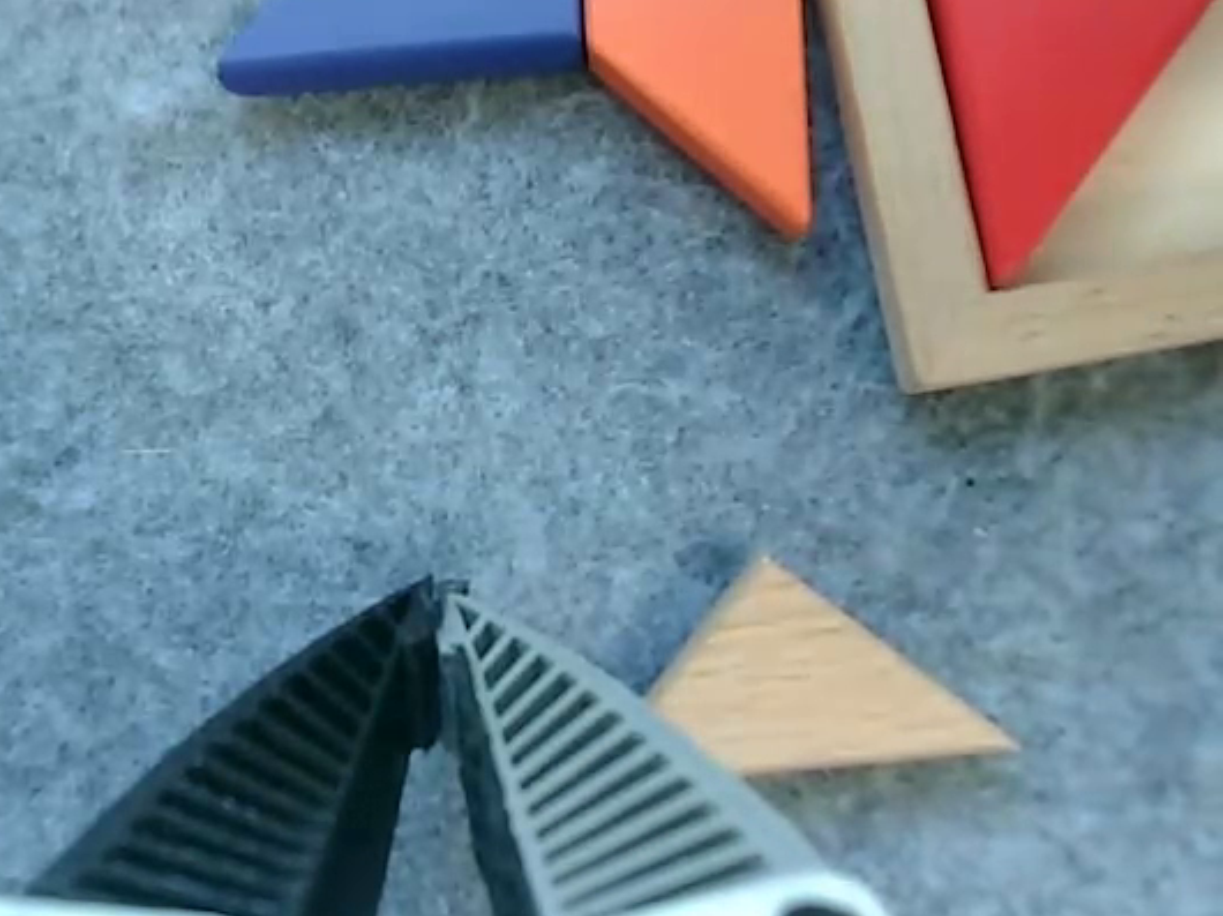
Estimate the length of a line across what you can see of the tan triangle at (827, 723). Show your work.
Real size ≈ 1.7 cm
Edges: (791, 772), (886, 644)
Size in the image = √((886 − 791)² + (772 − 644)²) = 159 px
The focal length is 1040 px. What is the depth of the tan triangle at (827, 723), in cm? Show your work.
Distance from the camera = focal length × real size / size in the image = 1040 × 1.7 / 159 = 11.1 cm
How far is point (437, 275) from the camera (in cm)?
13.0
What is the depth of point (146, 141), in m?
0.14
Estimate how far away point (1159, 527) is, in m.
0.12
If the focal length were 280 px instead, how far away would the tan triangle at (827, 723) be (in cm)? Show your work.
Distance from the camera = focal length × real size / size in the image = 280 × 1.7 / 159 = 3.0 cm
